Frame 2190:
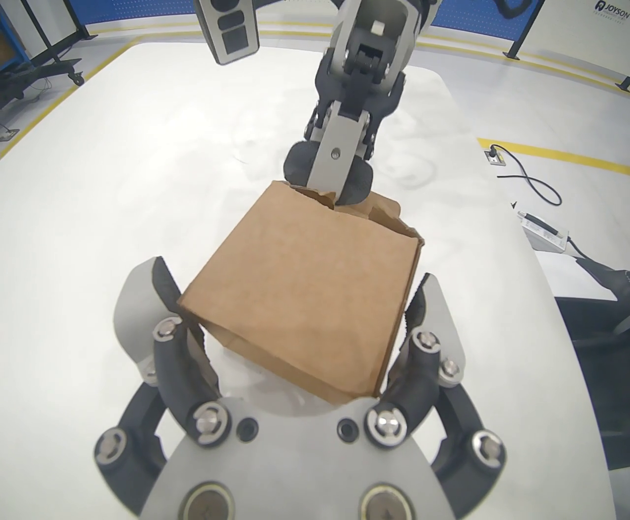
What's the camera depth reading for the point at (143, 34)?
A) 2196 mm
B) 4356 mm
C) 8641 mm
A
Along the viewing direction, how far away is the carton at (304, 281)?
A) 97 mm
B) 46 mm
A
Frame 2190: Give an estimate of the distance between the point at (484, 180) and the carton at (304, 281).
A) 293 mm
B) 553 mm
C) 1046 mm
A
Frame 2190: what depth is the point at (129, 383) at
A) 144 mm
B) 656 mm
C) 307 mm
A
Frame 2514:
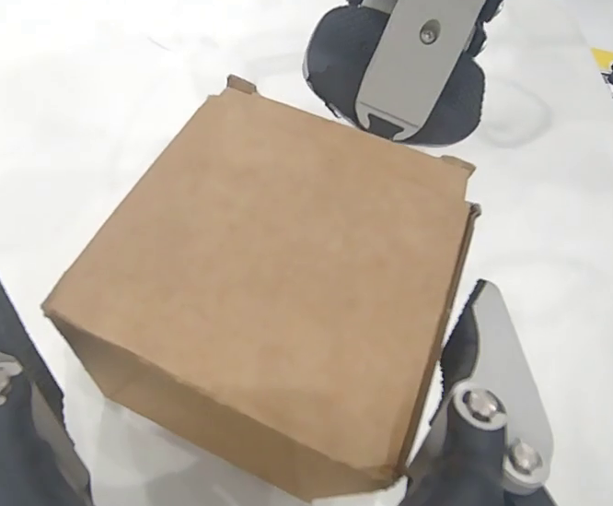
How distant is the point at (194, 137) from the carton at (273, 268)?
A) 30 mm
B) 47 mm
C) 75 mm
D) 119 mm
B
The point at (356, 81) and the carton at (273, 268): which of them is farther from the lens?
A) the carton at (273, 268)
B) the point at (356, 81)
B
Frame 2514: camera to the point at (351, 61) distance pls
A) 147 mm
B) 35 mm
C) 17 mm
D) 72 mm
A
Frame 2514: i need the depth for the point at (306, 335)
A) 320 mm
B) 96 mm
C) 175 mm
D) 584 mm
B
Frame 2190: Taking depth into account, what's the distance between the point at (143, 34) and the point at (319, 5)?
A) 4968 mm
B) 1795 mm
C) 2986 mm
B
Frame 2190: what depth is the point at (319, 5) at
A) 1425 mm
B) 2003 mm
B
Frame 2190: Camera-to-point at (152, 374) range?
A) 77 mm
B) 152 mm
A
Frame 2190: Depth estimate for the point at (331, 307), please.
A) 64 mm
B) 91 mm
B
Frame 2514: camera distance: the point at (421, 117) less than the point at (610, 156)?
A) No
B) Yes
B
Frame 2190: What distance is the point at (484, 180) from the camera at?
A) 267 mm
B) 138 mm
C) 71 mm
A
